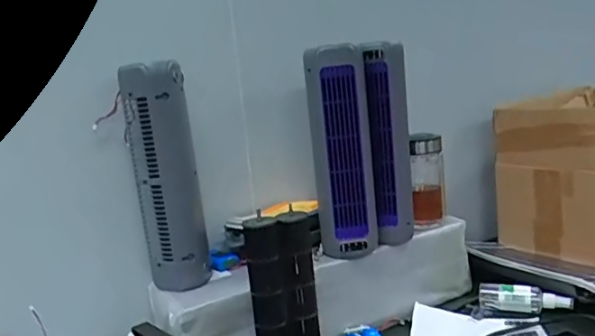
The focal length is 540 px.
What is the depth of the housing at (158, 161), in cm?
73.0
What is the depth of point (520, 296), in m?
0.822
